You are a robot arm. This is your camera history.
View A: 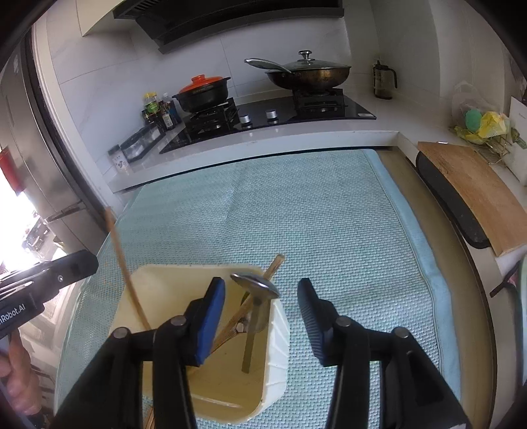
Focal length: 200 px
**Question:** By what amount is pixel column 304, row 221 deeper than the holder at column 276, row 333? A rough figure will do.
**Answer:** Roughly 0.22 m

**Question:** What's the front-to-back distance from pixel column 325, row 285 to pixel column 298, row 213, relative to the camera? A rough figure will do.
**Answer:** Roughly 0.11 m

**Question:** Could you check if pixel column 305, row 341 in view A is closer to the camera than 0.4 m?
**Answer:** Yes

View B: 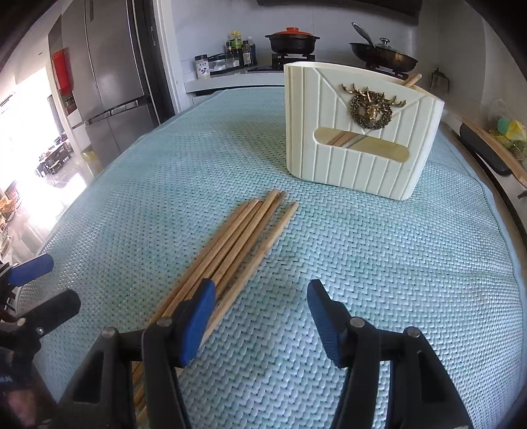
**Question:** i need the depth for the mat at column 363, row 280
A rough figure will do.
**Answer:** Roughly 0.14 m

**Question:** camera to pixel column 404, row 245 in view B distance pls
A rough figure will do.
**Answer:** Roughly 0.15 m

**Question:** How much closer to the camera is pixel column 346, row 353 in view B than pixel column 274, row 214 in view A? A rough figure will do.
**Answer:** 0.32 m

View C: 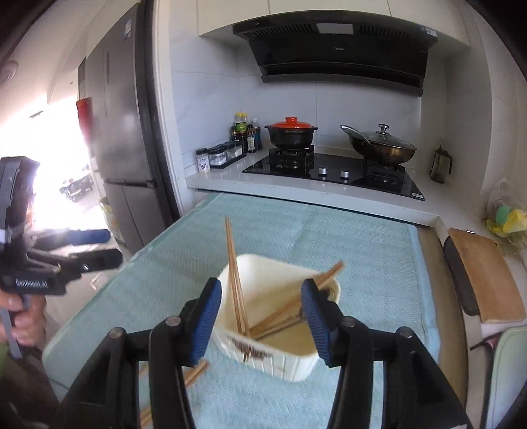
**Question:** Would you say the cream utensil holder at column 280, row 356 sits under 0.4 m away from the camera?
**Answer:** Yes

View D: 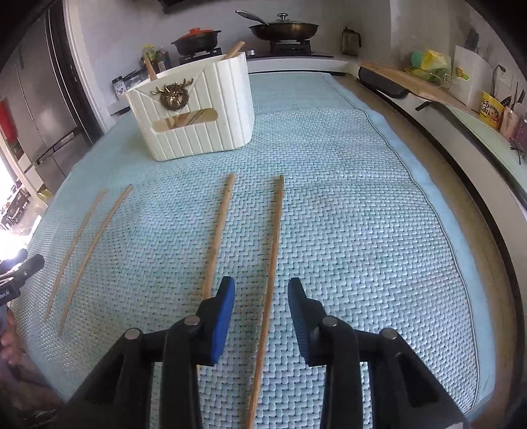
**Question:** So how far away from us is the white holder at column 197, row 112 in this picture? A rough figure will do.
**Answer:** Roughly 0.21 m

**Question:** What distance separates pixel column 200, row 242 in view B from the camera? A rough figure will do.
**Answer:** Roughly 0.17 m

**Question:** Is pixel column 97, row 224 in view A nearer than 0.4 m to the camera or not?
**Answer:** No

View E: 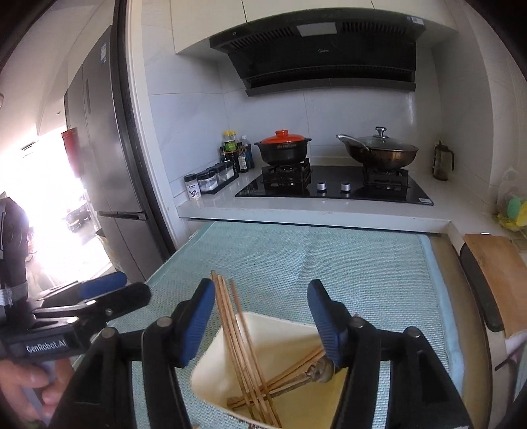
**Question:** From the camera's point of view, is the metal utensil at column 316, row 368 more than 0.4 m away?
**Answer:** No

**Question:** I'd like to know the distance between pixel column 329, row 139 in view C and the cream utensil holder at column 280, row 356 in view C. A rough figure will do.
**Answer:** Roughly 1.13 m

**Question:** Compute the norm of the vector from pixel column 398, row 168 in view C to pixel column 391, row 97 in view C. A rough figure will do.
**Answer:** Roughly 0.46 m

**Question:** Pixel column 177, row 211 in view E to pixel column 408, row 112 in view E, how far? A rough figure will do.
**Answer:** Roughly 1.24 m

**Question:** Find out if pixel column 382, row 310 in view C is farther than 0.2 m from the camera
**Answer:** Yes

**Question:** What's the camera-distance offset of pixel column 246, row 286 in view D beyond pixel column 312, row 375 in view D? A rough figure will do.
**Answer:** Roughly 0.04 m

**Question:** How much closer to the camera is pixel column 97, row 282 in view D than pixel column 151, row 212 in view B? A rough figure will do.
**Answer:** 0.05 m

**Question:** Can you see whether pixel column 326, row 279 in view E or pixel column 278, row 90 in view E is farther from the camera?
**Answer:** Pixel column 278, row 90 in view E

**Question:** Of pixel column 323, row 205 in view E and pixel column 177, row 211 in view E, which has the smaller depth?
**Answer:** Pixel column 323, row 205 in view E

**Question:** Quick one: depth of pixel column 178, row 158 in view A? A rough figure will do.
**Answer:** Roughly 0.56 m

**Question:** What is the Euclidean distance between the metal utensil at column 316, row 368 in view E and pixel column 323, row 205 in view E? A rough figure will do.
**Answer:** Roughly 0.49 m

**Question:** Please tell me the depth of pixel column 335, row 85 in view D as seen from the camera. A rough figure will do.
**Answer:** Roughly 0.44 m

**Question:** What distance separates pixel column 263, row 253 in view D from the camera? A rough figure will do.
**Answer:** Roughly 0.16 m

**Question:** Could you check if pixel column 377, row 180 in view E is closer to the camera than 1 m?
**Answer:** Yes

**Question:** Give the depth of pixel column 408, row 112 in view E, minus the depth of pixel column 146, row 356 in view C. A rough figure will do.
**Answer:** 0.63 m

